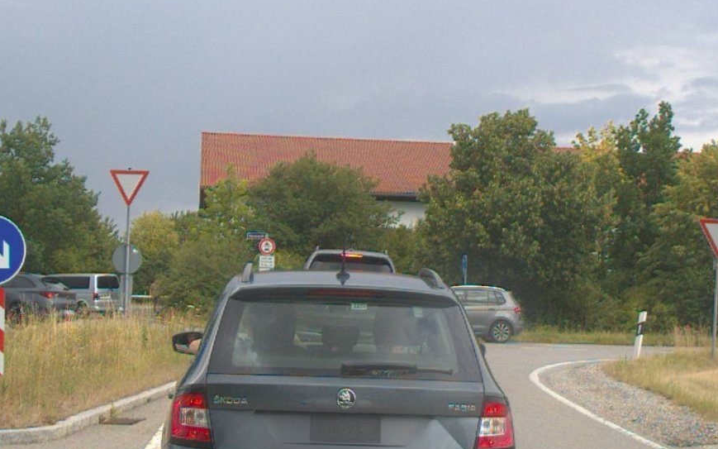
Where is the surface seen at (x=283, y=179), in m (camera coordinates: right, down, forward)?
(-3.30, -1.85, 58.42)

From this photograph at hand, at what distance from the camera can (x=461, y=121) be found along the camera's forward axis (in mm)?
52341

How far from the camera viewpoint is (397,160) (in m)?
74.8

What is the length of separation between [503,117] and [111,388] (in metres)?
39.5

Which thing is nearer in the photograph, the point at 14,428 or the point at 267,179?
the point at 14,428

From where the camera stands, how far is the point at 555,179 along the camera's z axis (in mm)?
50484

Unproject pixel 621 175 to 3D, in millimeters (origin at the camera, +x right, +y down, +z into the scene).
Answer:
(11463, -2044, 58683)

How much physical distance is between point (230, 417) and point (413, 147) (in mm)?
73782

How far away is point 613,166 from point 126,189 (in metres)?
34.8

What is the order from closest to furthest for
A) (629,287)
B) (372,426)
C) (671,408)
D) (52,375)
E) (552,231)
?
(372,426), (52,375), (671,408), (552,231), (629,287)

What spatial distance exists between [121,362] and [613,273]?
142 feet

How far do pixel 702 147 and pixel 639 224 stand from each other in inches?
202

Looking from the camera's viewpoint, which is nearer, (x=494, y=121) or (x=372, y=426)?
(x=372, y=426)

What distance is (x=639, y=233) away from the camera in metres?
59.6

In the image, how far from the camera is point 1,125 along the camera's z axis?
64355mm

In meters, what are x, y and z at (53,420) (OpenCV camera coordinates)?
(-2.63, 1.60, 11.37)

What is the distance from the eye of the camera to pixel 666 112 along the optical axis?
60.5m

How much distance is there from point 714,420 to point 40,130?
182 feet

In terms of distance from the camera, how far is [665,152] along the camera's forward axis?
58.2 m

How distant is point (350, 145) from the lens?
3087 inches

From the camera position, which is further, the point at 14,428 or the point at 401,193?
the point at 401,193

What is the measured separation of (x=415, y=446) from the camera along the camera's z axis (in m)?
5.57

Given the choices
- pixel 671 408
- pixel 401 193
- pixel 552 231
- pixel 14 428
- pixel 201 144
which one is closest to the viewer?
pixel 14 428
